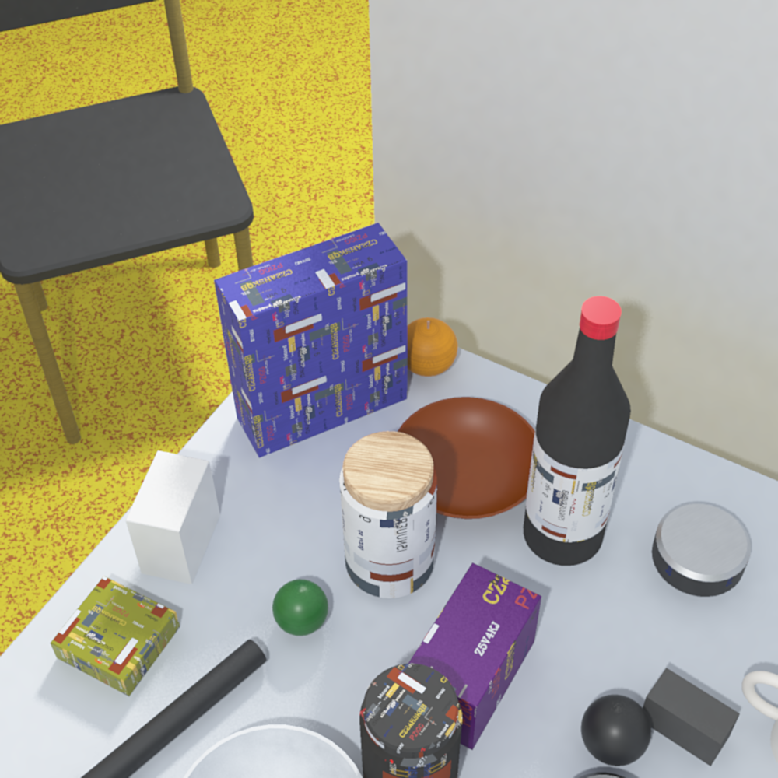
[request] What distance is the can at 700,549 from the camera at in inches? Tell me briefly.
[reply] Looks like 44 inches.
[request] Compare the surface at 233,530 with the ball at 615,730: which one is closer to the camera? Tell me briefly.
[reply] The ball at 615,730 is closest.
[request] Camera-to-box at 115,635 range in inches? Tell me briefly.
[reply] Approximately 42 inches.
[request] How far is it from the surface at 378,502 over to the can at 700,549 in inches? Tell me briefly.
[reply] It's about 12 inches.
